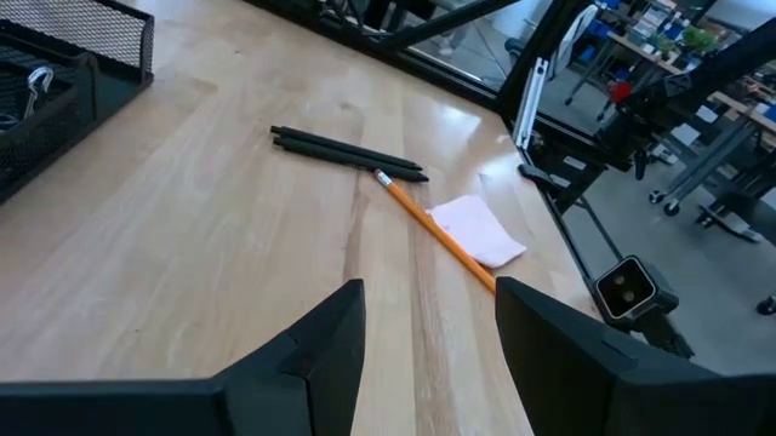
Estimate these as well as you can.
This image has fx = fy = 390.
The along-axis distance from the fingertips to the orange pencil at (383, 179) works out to 0.233 m.
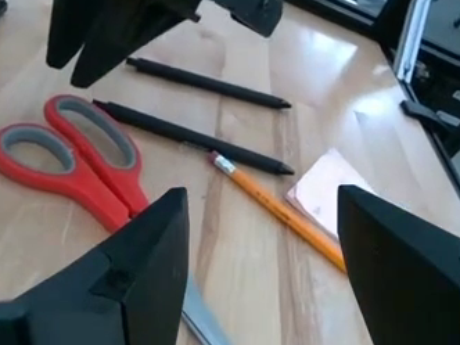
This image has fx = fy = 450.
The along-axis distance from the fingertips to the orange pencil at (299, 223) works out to 0.139 m.
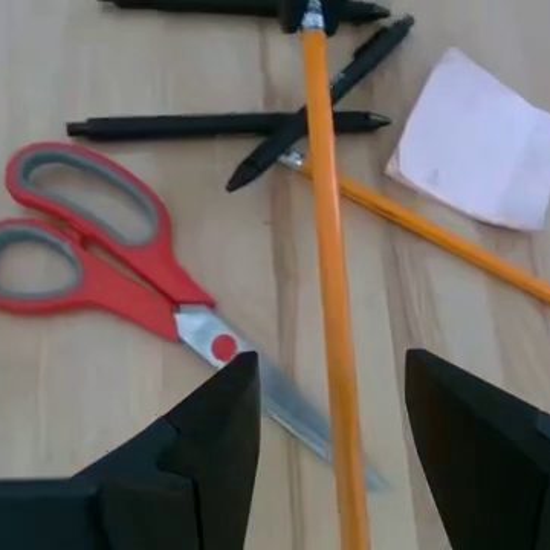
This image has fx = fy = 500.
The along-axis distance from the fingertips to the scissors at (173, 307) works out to 0.080 m.
